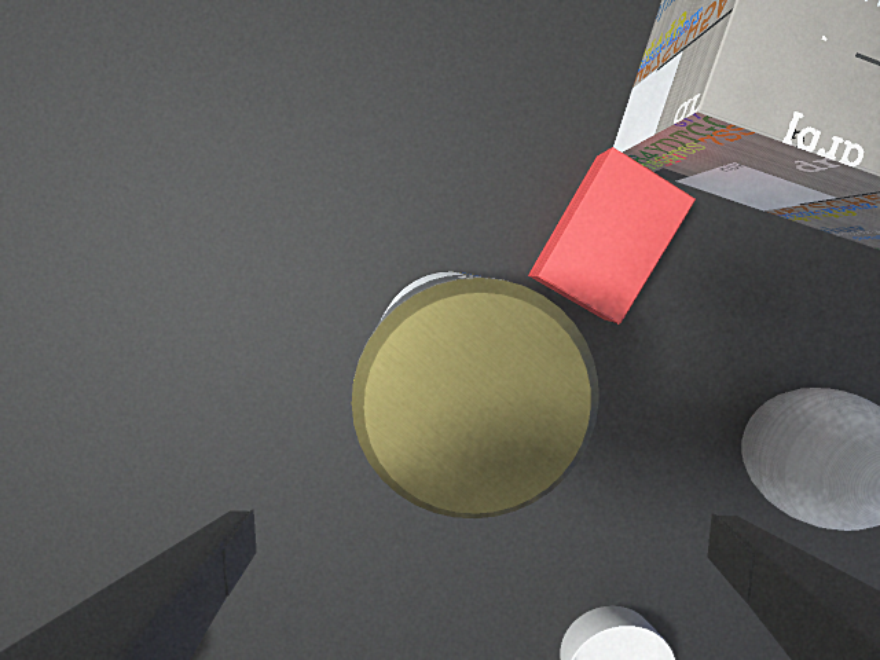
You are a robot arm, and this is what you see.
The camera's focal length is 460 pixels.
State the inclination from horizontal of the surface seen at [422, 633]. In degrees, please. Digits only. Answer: 0
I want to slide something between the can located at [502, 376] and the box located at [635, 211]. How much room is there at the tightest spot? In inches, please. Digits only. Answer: 0.6
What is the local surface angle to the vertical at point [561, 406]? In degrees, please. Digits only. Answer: 90
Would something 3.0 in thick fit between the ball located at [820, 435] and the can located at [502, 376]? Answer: Yes
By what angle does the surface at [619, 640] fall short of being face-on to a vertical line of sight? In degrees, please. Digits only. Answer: 0
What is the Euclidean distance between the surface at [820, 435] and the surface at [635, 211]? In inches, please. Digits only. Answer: 5.1
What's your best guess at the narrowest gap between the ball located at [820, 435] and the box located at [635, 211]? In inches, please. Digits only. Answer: 3.4
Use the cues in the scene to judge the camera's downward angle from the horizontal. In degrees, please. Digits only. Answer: 81
